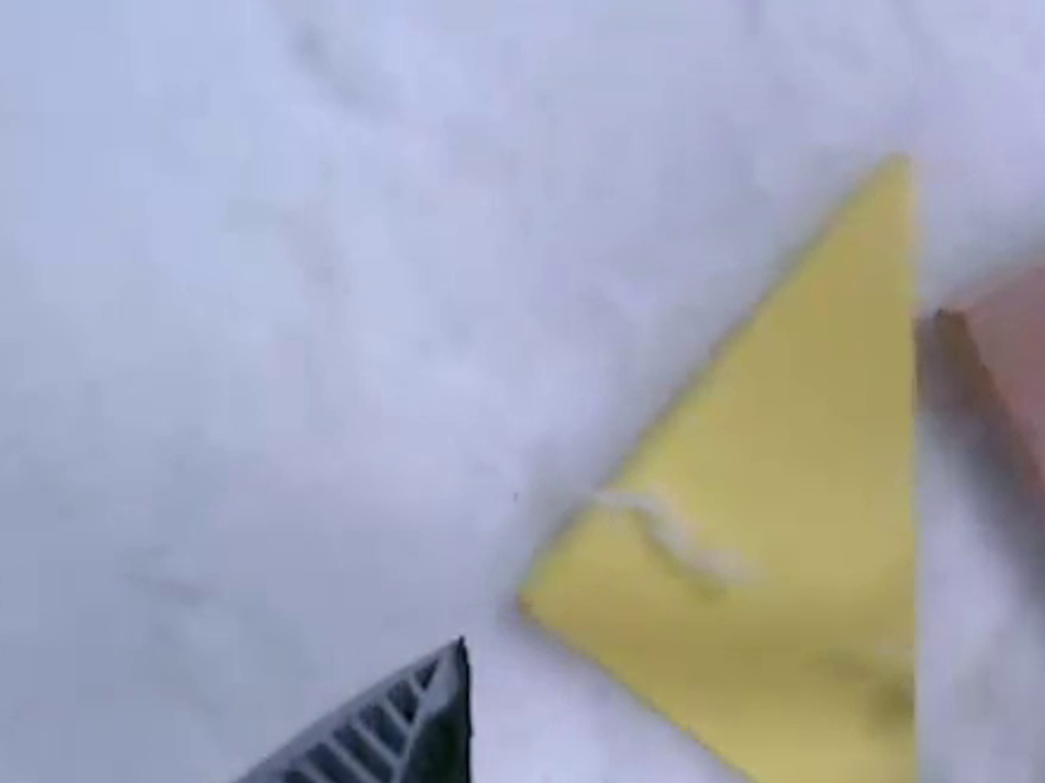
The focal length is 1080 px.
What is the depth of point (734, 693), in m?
0.134
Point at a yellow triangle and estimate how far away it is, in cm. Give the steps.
Location: (772, 567)
Edge pixels: (565, 527), (917, 527)
Apparent size = 917 − 565 = 352 px
True size ≈ 4.0 cm
Depth = focal length × true size / apparent size = 1080 × 4.0 / 352 = 12.3 cm
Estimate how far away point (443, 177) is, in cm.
11.9
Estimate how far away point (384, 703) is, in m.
0.114
